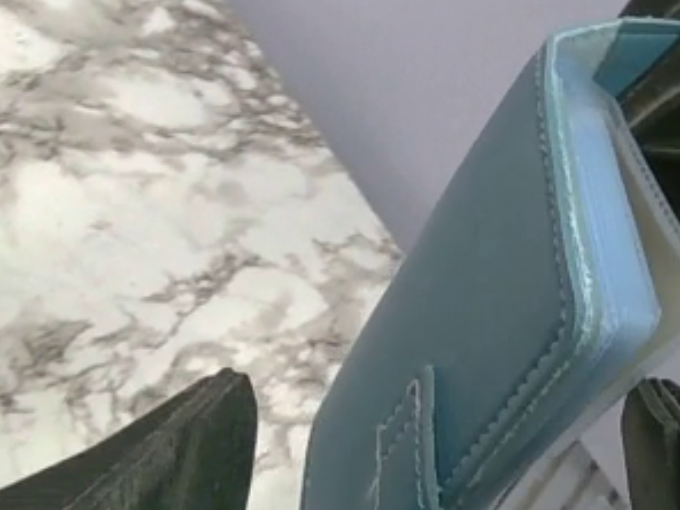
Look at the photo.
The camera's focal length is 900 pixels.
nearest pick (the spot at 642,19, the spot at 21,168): The spot at 642,19
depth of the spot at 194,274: 557 mm
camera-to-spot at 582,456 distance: 725 mm
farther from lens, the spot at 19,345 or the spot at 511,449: The spot at 19,345
